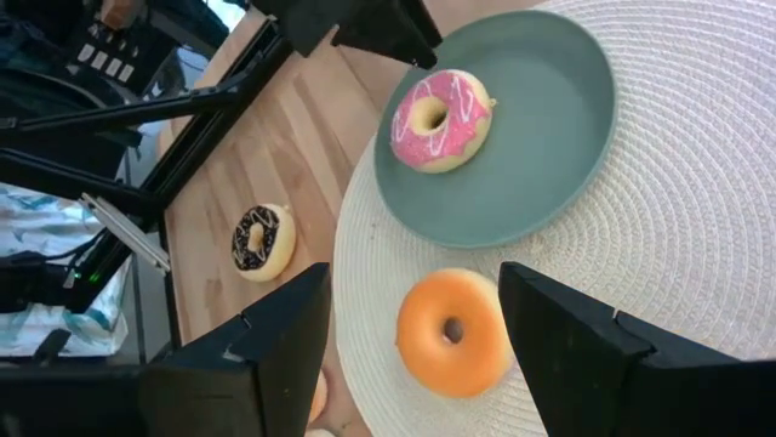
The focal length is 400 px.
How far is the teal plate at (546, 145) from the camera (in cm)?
27.9
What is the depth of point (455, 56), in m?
0.333
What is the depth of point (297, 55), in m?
0.498
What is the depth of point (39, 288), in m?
0.628
